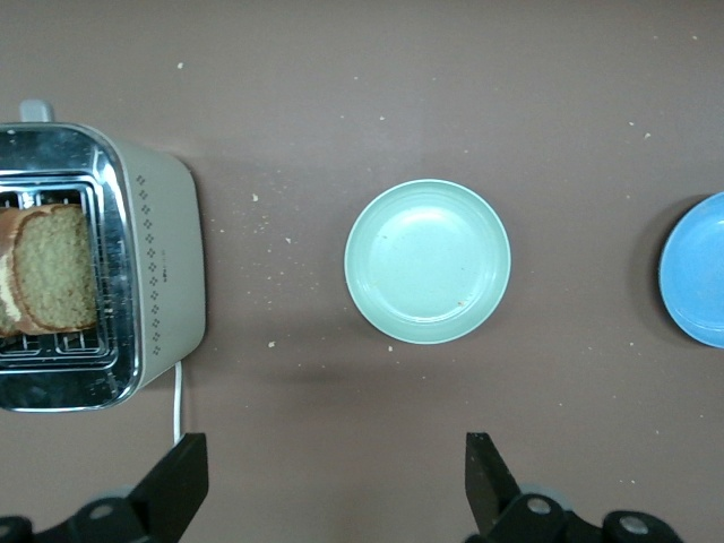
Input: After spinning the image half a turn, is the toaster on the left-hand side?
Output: No
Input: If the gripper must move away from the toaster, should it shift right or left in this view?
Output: Right
